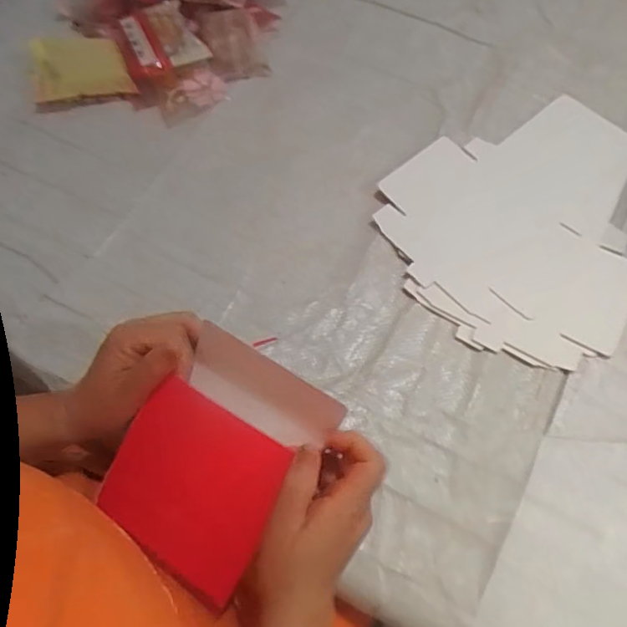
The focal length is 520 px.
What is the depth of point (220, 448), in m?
0.361
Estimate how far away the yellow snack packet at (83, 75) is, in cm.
67.7
